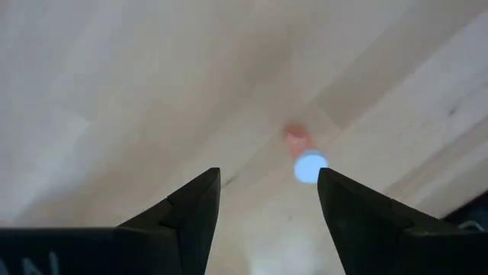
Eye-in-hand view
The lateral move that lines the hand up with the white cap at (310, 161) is 3.8 cm to the right.
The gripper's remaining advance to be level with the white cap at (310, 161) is 7.3 cm.
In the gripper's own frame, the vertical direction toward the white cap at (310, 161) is down.
